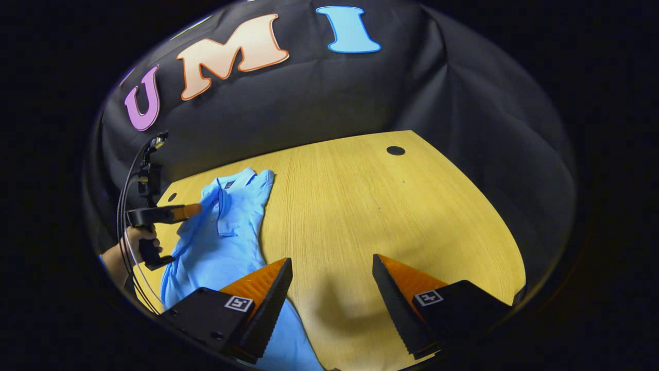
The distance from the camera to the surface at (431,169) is 350 mm.
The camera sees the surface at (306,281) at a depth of 212 mm.
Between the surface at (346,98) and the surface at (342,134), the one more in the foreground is the surface at (346,98).
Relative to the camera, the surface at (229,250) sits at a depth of 262 mm.
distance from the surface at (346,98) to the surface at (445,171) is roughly 370 mm
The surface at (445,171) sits 335 mm from the camera.
